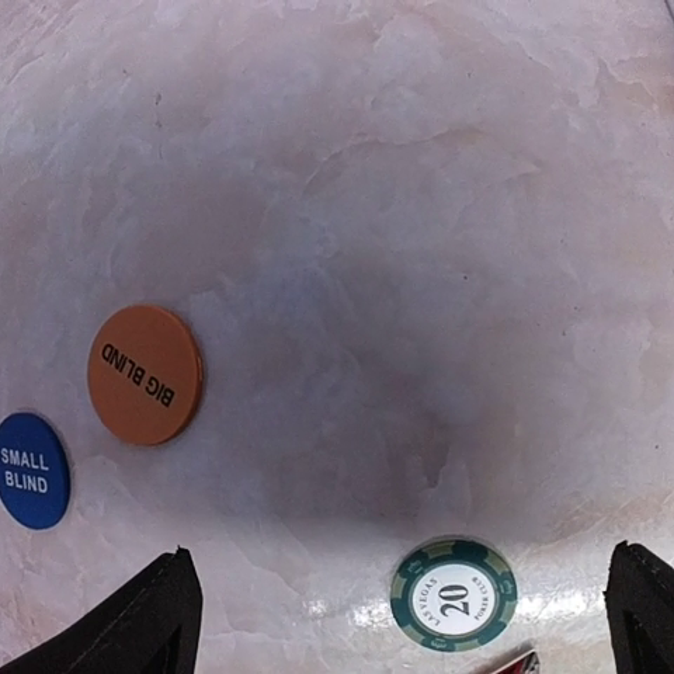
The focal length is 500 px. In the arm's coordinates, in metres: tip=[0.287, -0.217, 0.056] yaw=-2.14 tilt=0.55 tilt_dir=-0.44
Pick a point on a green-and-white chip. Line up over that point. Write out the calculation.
Green-and-white chip: pixel (454, 593)
Going straight down, the gripper lands at: (413, 518)
Gap right in the picture ≈ 0.013 m
Gap up in the picture ≈ -0.025 m
Picture right, in the arm's axes = (cos(yaw), sin(yaw)) = (cos(-2.14), sin(-2.14)) = (-0.539, -0.842)
Picture up, in the arm's axes = (-sin(yaw), cos(yaw)) = (0.842, -0.539)
Move = gap right × picture right + gap up × picture up = 0.013 × (-0.539, -0.842) + (-0.025) × (0.842, -0.539) = (-0.028, 0.003) m
Goal = tip + move = (0.287, -0.217) + (-0.028, 0.003) = (0.259, -0.214) m
Length of the move = √((-0.028)² + 0.003²) = 0.028 m
Already lined up (within 0.02 m)? 0.028 ≥ 0.02, so no
